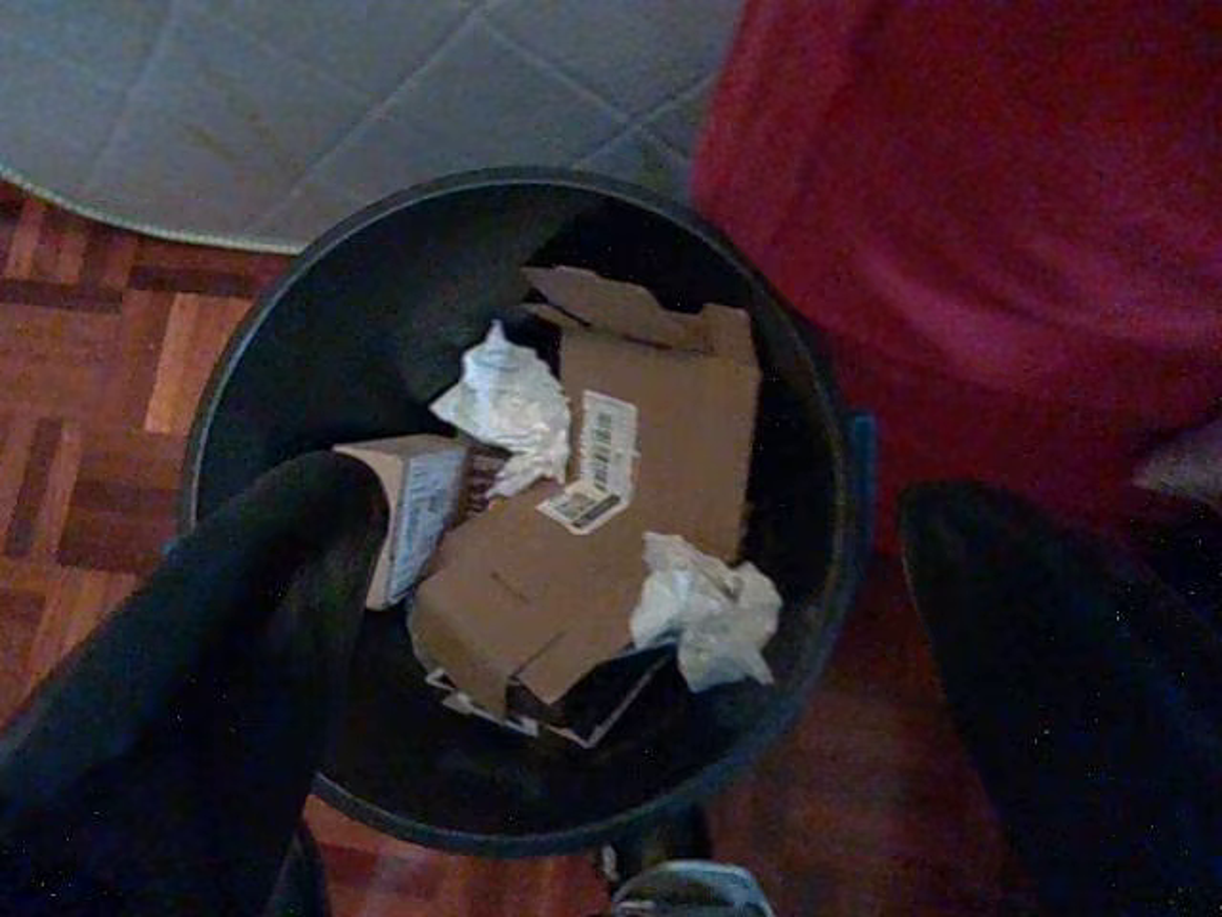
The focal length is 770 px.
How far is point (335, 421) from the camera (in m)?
0.42
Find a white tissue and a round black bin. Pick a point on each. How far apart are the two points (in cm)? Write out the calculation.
White tissue: at (506, 402), depth: about 47.0 cm
Round black bin: at (417, 759), depth: about 36.7 cm
Difference in the image plane: about 18.0 cm
Depth difference = 47.0 - 36.7 = 10.3 cm
Distance = sqrt(difference in the image plane^2 + depth difference^2) = sqrt(18.0^2 + 10.3^2) = 20.7 cm
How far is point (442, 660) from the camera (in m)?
0.41
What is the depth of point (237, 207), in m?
0.60
